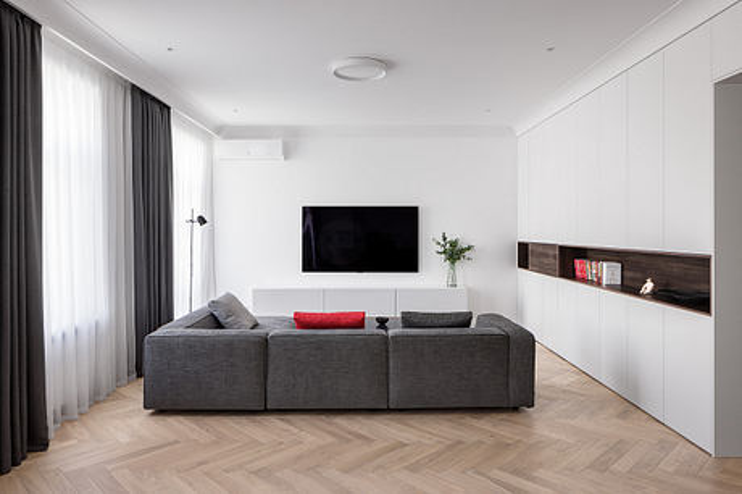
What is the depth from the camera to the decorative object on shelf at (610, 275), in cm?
439.8
